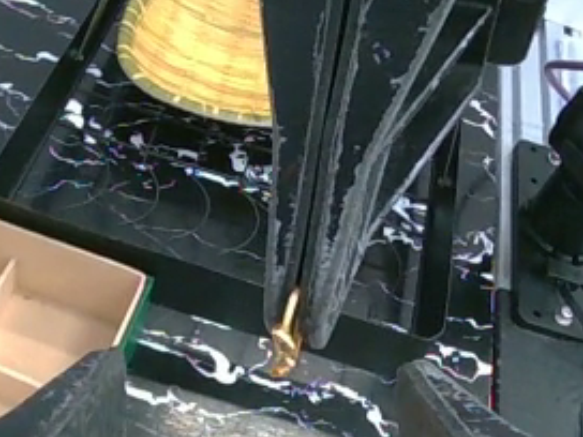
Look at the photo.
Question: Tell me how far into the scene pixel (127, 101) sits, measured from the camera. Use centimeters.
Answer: approximately 65.3 centimeters

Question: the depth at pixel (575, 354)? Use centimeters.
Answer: approximately 60.1 centimeters

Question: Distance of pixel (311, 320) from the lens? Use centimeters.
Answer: approximately 16.7 centimeters

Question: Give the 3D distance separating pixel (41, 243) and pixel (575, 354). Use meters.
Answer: approximately 0.379 meters

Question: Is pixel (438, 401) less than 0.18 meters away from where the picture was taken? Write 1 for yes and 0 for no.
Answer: 1

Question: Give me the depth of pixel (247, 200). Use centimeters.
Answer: approximately 61.9 centimeters

